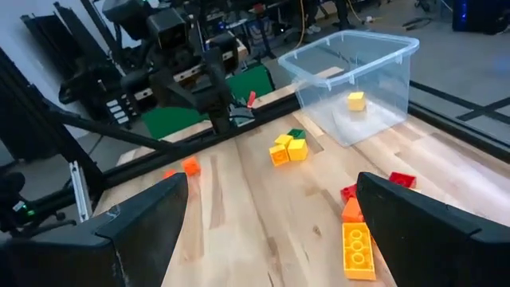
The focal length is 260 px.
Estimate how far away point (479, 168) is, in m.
0.36
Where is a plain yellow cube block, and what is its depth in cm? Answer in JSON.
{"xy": [298, 147], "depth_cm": 50.2}
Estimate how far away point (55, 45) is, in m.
3.54
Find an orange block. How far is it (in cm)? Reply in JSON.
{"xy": [351, 214], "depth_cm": 33.6}
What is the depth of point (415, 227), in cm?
7.5
